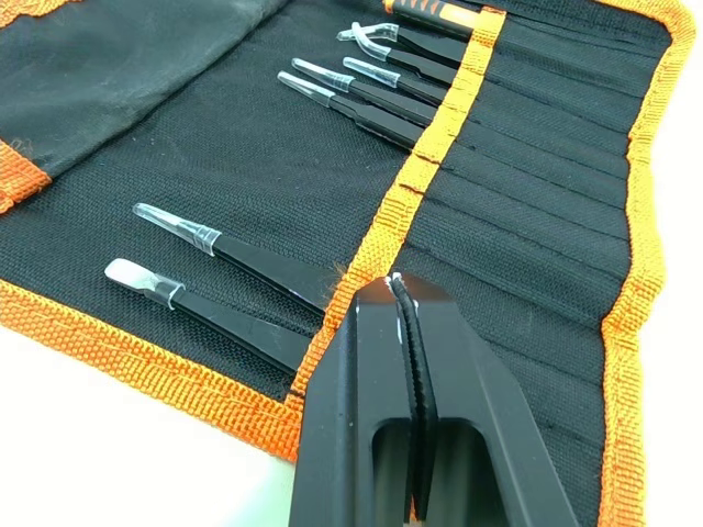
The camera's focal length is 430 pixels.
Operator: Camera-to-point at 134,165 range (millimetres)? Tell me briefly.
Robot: The point at 134,165 is at a depth of 125 mm.
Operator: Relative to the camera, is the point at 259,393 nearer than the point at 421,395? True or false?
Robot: false
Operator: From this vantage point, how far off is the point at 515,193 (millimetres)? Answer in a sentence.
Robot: Seen from the camera, the point at 515,193 lies at a depth of 131 mm.
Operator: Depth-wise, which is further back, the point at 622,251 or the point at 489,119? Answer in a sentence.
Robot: Of the point at 622,251 and the point at 489,119, the one farther from the camera is the point at 489,119.
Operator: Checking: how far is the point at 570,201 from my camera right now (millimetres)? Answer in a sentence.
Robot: The estimated depth of the point at 570,201 from the camera is 132 mm.
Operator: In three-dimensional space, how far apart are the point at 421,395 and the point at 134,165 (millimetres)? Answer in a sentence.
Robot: The vector from the point at 421,395 to the point at 134,165 has a length of 107 mm.
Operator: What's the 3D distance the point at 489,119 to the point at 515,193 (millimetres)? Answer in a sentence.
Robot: Between the point at 489,119 and the point at 515,193, the distance is 35 mm.
